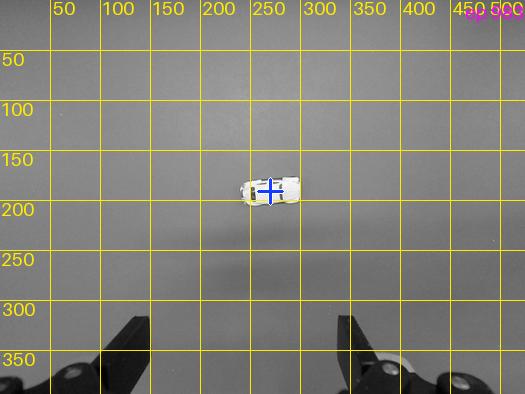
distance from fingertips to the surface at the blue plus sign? 40.3 cm
